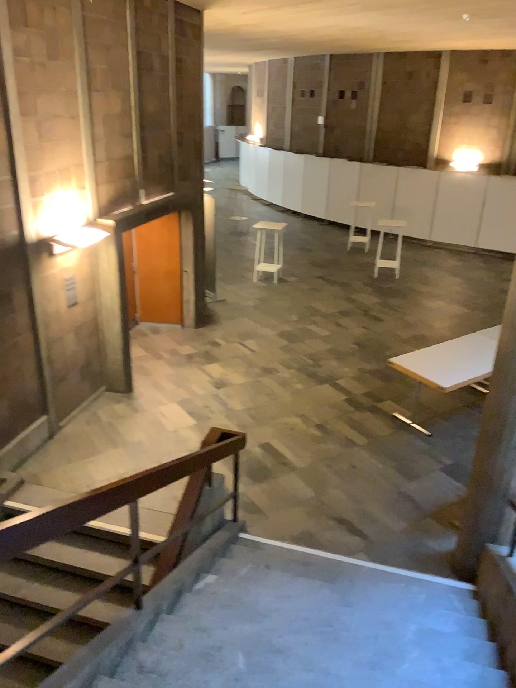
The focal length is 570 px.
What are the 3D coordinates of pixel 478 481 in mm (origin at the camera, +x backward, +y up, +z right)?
(-4336, -1103, 1690)

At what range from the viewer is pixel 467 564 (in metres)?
4.48

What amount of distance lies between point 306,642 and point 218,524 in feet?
5.45

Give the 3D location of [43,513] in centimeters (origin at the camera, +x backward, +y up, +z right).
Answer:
(-208, -65, -78)

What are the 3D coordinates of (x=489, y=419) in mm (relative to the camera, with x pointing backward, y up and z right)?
(-4234, -617, 1730)

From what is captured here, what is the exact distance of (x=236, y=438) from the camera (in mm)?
4180

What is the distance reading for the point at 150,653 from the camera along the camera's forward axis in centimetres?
273

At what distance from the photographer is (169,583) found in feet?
11.5

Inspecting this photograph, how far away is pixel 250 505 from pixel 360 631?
1795 mm

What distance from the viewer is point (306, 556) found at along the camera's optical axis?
4.48 meters

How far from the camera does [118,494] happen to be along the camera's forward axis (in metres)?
2.60

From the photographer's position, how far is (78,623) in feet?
9.22

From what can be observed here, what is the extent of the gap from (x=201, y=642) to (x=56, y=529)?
123cm

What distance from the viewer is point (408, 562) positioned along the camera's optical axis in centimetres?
483

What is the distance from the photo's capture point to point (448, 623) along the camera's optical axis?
3.61 metres
